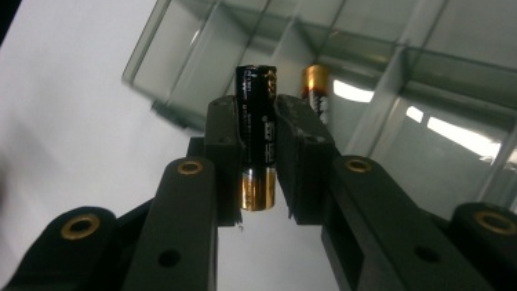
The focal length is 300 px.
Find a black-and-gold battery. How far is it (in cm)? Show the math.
Pixel: (257, 137)
Edges: (256, 66), (256, 210)
Size in the image = 210 − 66 = 144 px
True size ≈ 4.6 cm
Depth = focal length × true size / size in the image = 300 × 4.6 / 144 = 9.6 cm
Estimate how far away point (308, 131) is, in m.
0.08
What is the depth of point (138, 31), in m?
0.26
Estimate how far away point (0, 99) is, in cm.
37.3
